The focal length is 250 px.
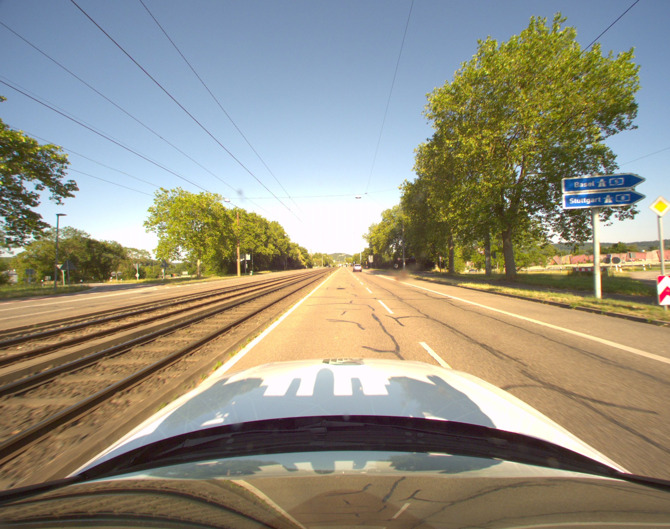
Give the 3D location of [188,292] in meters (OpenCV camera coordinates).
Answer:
(-9.99, 1.91, 16.56)

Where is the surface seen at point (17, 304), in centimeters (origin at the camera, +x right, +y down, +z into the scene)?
(-1695, 218, 1319)

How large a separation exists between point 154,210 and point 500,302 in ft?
154

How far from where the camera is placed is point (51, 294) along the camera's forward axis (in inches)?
769

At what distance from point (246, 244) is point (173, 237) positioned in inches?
787

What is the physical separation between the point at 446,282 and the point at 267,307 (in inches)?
550

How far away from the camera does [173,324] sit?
294 inches

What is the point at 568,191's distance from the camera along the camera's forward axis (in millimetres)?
9323

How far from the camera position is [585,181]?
9.20 metres

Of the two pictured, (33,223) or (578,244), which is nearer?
(33,223)

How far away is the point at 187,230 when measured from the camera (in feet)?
115

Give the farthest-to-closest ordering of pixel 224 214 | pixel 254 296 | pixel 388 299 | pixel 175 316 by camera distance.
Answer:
1. pixel 224 214
2. pixel 254 296
3. pixel 388 299
4. pixel 175 316

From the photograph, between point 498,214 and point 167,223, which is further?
point 167,223

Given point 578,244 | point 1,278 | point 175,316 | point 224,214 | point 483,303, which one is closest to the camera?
point 175,316

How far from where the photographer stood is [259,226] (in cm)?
6632

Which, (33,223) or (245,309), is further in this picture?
(33,223)

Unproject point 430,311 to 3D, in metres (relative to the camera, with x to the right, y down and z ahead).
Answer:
(2.89, 1.54, 7.96)

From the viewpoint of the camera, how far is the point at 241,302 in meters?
11.0

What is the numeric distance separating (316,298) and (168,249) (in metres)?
37.1

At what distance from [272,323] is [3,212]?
25.3 metres

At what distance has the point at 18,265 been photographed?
60953mm

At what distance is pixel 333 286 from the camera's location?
701 inches

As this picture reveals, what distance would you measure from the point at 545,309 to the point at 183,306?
45.7ft
